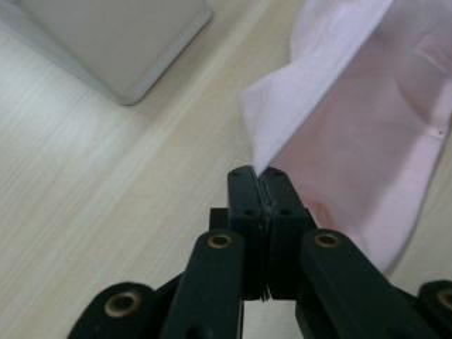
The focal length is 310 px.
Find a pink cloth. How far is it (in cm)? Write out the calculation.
Position in the image: (348, 112)
Endpoints: (290, 48), (439, 148)
Apparent span = √((439 - 290)² + (148 - 48)²) = 179 px
Actual span ≈ 10.7 cm
Depth = focal length · actual span / apparent span = 310 · 10.7 / 179 = 18.5 cm
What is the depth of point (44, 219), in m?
0.219
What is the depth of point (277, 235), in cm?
7.6
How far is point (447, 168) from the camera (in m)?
0.146
